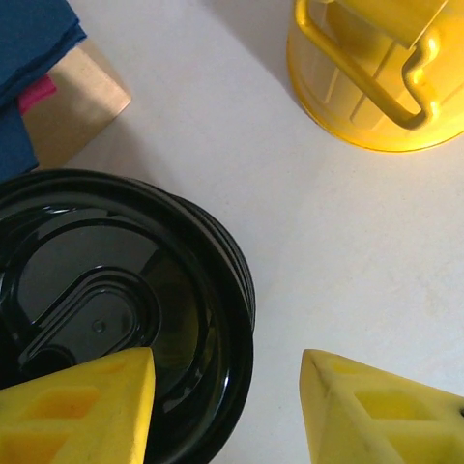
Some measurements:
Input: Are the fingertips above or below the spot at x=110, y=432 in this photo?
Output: Above
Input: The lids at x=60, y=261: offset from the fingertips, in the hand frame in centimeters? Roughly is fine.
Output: Left by 5 centimetres, then up by 1 centimetre, then forward by 3 centimetres
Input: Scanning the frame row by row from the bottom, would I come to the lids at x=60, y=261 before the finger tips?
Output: No
